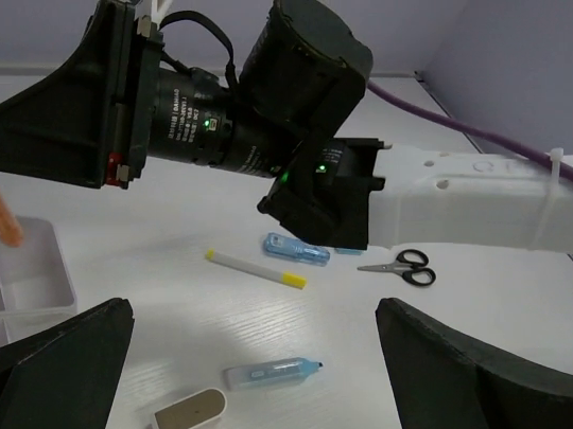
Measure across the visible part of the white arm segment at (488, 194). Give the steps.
Real span ≈ 6.0 cm
Endpoints: (486, 244), (491, 155)
Span in the image = √((491 - 486)² + (244 - 155)²) = 89 px
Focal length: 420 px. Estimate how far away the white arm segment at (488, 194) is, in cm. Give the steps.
Distance from the camera = focal length · real span / span in the image = 420 · 6.0 / 89 = 28.3 cm
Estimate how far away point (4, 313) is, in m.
0.286
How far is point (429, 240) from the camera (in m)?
0.294
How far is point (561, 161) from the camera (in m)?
0.256
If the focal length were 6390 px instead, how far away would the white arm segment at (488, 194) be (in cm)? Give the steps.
Distance from the camera = focal length · real span / span in the image = 6390 · 6.0 / 89 = 430.8 cm
